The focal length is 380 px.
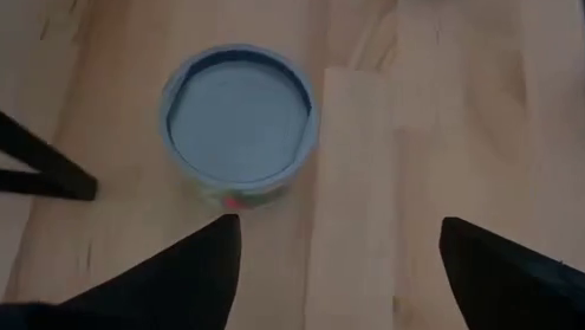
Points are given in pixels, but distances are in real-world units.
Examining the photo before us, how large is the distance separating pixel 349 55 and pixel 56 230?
188 mm

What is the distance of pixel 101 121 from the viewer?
20.9 centimetres

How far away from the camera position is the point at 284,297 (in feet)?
0.630

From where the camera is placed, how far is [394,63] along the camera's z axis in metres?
0.243

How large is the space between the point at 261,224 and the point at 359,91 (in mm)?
100

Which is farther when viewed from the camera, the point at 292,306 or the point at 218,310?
the point at 292,306

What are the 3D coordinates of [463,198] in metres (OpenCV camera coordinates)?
(0.102, 0.020, 0.220)

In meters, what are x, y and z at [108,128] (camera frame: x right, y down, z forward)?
(-0.097, -0.019, 0.208)

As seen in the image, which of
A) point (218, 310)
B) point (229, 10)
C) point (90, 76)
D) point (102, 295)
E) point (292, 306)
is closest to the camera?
point (102, 295)

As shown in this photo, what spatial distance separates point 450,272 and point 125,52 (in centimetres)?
20.6

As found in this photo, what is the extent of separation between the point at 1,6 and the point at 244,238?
0.187 m

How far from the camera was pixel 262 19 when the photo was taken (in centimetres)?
24.1

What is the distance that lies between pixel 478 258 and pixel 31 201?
7.90 inches

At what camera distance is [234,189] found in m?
0.153

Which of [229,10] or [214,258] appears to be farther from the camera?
[229,10]

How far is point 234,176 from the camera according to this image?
0.508 ft

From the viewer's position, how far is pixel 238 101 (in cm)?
16.7

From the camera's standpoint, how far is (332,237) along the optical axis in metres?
0.204

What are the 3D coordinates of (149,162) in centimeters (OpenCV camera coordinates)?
(-7.5, -0.1, 20.5)

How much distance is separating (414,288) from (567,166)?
0.444 feet

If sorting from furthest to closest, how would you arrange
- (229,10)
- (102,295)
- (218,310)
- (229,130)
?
(229,10), (229,130), (218,310), (102,295)

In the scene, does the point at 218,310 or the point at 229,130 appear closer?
the point at 218,310

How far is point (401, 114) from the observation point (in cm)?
23.2
